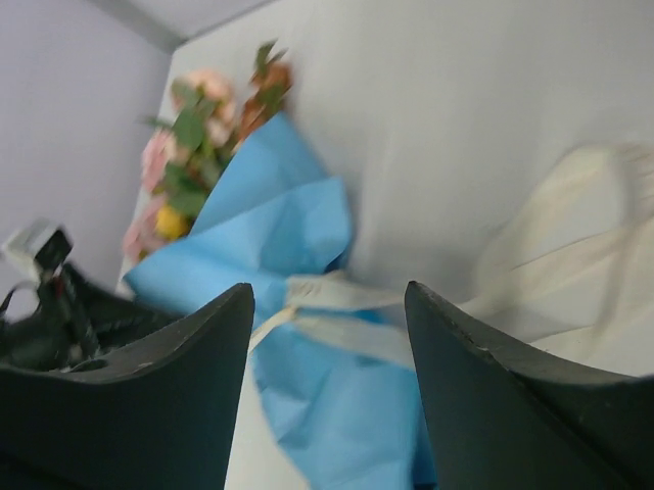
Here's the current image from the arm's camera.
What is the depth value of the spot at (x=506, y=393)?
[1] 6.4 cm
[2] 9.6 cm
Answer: 1
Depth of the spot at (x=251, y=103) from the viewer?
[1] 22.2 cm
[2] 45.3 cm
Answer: 2
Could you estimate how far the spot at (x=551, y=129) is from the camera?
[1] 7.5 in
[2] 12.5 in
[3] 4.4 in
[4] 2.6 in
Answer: 2
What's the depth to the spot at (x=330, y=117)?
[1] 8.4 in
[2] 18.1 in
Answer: 2
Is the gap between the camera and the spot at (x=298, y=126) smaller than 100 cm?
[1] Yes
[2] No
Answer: 1
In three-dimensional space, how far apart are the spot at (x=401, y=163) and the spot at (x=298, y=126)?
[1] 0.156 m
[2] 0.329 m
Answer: 1
